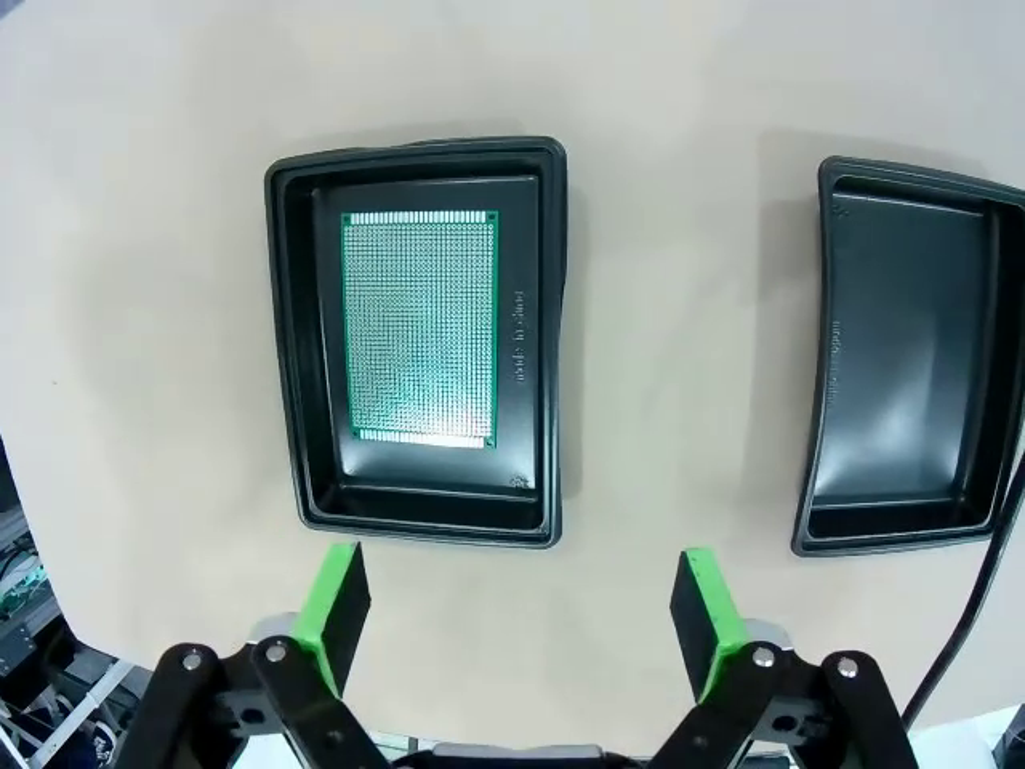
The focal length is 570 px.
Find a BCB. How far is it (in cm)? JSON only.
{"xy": [422, 330], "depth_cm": 28.3}
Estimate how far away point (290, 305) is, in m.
0.260
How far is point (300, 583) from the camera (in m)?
0.346
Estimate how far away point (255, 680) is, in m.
0.089
